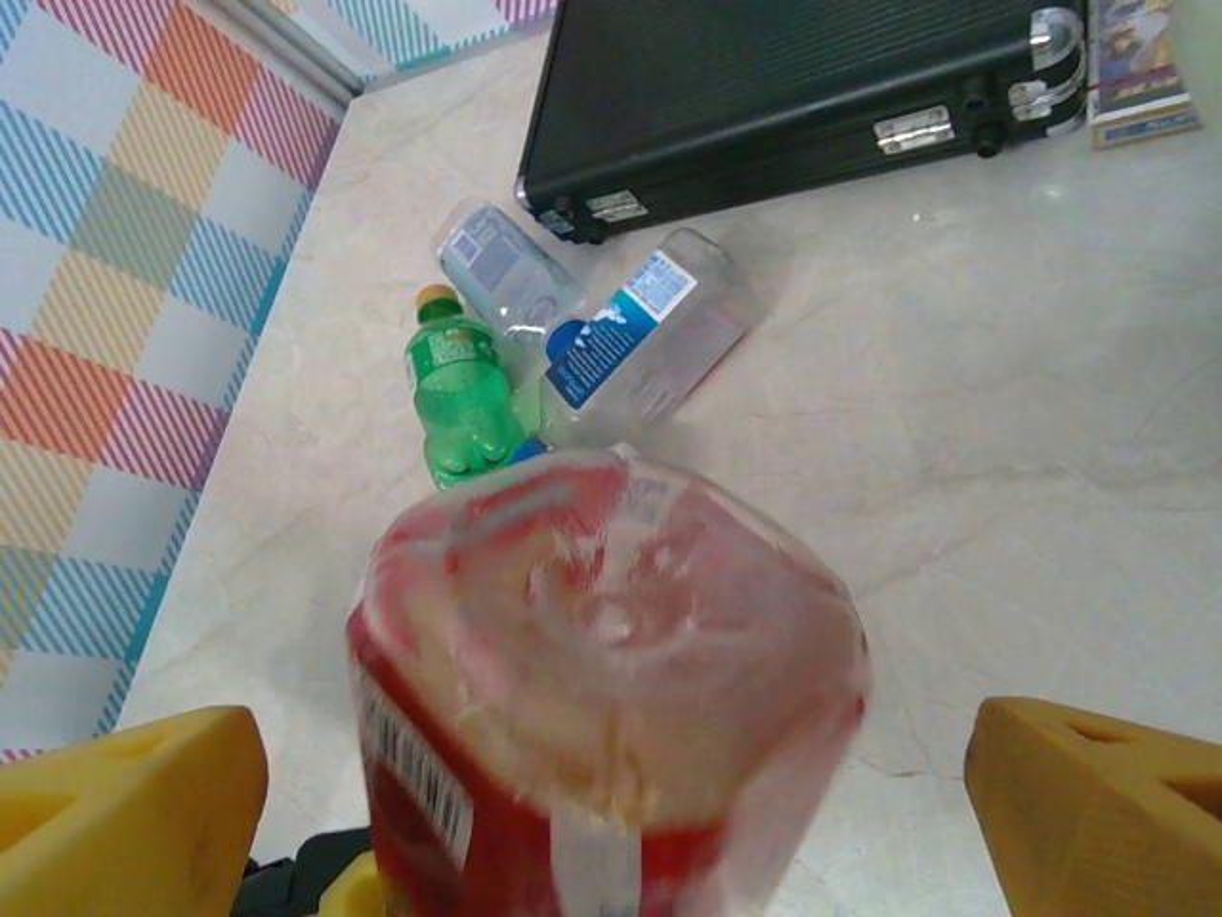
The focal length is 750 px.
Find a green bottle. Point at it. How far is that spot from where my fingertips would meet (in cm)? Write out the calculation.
Where the fingertips would meet: pixel (614, 744), depth: about 9.3 cm
Green bottle: pixel (464, 396), depth: about 44.8 cm
Ahead = object depth - fingertip depth = 44.8 - 9.3 = 35.5 cm
Right of the fingertips: about -8.3 cm
Down from the fingertips: about -7.4 cm
Straight-line distance = sqrt(ahead^2 + right^2 + down^2) = sqrt(35.5^2 + (-8.3)^2 + (-7.4)^2) = 37.2 cm
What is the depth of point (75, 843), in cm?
6.2
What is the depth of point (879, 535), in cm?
33.3
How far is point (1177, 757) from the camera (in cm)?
7.3
